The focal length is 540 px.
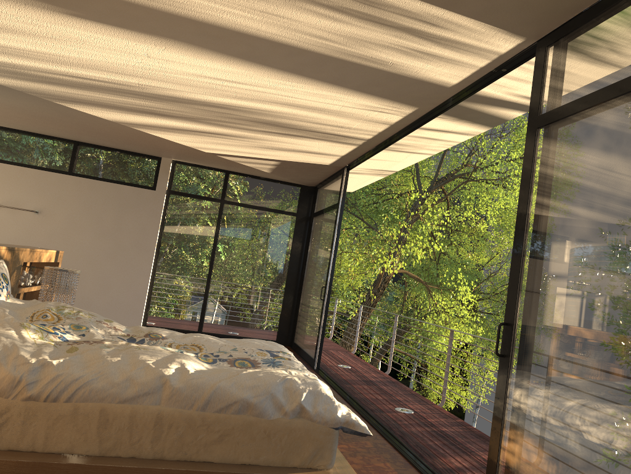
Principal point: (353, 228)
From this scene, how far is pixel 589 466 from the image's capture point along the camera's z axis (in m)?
2.02

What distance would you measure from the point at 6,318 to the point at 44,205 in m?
5.30

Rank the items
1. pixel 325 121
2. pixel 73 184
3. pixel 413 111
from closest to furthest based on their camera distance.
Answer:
pixel 413 111 → pixel 325 121 → pixel 73 184

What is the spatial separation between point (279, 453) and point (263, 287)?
19.9 ft

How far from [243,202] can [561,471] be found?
6735mm

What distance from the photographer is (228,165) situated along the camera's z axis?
7.13m

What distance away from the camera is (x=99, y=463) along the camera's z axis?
2.05 metres

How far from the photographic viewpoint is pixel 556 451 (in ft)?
7.26

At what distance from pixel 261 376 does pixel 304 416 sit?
261 millimetres

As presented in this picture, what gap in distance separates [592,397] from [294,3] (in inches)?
81.2

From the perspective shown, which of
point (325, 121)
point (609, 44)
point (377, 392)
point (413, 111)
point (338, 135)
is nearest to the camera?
point (609, 44)

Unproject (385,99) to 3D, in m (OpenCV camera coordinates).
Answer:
(0.23, -0.93, 3.93)

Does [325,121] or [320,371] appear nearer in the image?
[325,121]

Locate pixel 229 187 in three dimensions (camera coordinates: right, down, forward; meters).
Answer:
(-1.87, -0.62, 8.23)

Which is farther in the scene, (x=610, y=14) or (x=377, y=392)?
(x=377, y=392)

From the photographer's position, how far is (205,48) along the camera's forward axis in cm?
297

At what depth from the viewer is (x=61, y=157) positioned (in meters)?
7.61

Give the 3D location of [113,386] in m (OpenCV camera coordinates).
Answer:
(-0.97, 0.63, 2.19)

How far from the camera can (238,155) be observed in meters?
6.04

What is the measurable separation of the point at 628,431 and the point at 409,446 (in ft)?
7.23

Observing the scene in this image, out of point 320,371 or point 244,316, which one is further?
point 244,316

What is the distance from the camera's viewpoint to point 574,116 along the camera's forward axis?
2471 millimetres

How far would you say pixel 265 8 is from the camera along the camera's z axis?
2504mm
